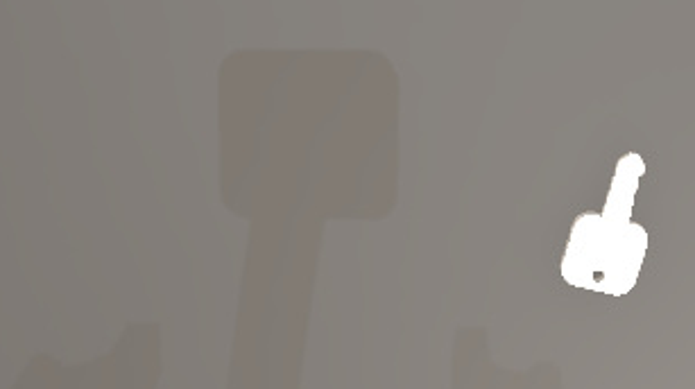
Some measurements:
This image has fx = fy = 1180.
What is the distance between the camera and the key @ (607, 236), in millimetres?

about 349 millimetres

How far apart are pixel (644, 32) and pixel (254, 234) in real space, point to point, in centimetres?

about 12.9 centimetres

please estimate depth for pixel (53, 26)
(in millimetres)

about 343 millimetres

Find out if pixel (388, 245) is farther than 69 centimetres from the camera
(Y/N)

N

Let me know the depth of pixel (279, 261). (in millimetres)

about 360 millimetres

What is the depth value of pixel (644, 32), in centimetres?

about 33.6 centimetres

